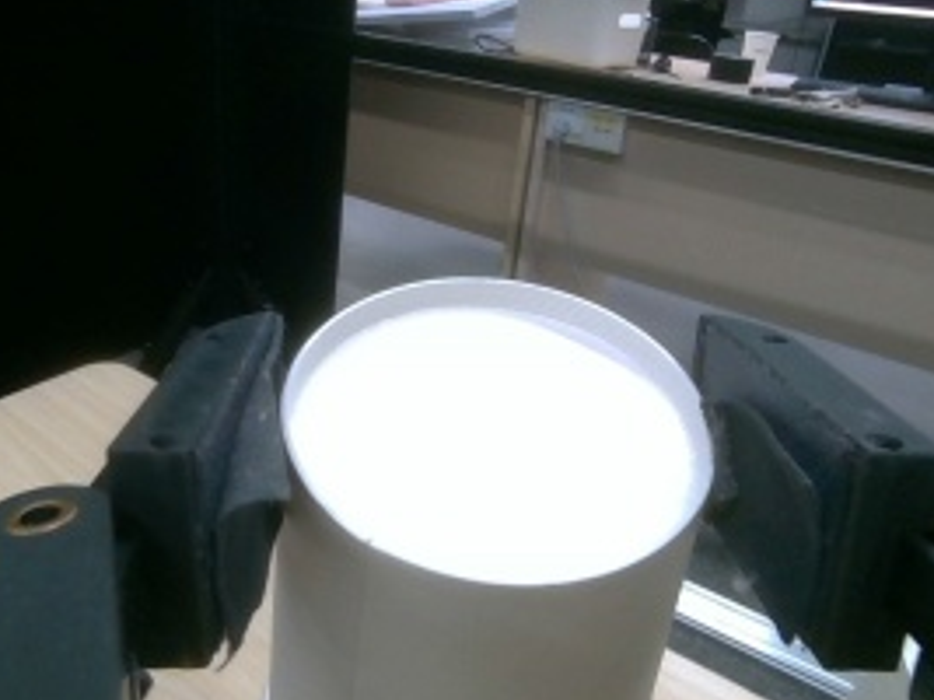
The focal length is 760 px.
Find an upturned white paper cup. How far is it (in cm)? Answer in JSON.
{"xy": [487, 474], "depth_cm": 8.6}
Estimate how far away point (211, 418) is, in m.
0.073
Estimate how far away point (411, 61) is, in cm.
122.1
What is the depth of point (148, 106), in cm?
119.3
